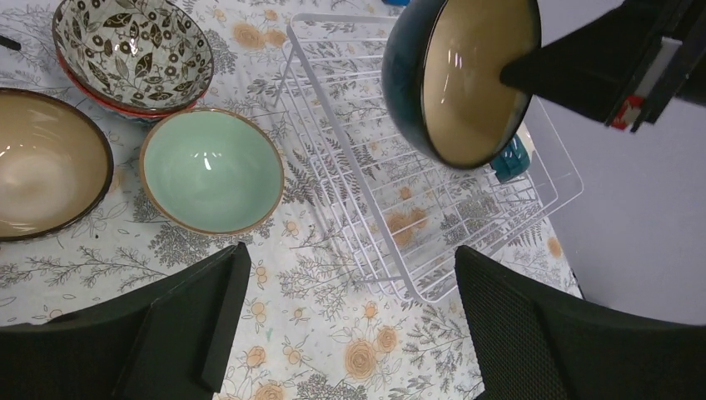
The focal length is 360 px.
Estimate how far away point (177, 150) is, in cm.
33.5
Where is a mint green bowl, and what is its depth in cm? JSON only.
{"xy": [211, 172], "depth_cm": 36.9}
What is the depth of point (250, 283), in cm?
35.4
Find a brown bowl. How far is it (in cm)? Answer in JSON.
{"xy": [55, 147], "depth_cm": 29.1}
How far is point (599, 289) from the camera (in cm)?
70.8
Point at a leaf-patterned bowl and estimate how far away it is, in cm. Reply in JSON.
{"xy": [133, 49], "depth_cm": 33.9}
